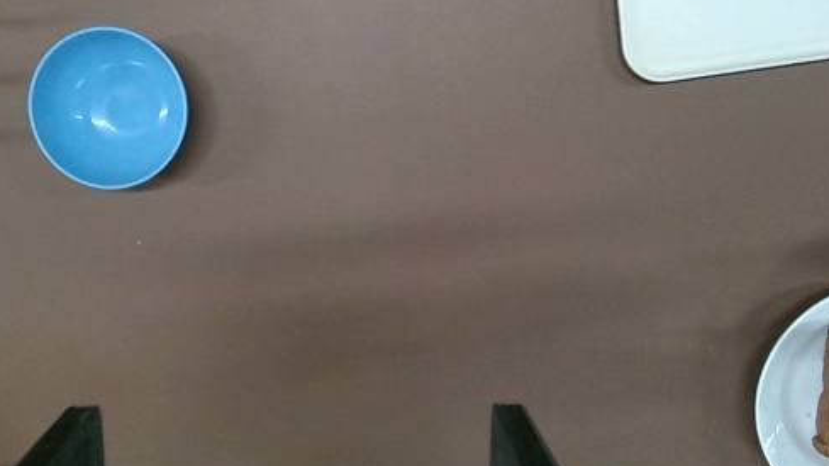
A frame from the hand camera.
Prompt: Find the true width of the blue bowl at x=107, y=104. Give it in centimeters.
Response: 13.1 cm

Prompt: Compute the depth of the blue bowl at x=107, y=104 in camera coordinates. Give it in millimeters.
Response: 580 mm

